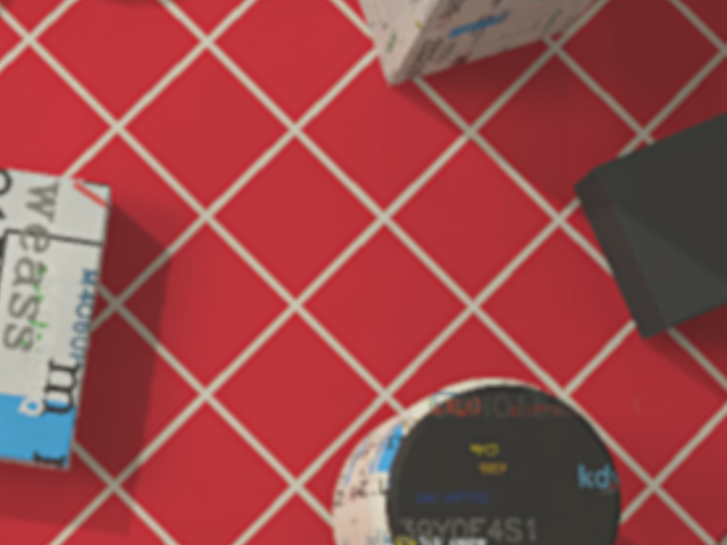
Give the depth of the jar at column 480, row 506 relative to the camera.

~0.650 meters

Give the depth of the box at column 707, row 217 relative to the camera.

~0.774 meters

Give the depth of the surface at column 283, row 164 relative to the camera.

~0.801 meters

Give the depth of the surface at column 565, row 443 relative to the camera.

~0.656 meters

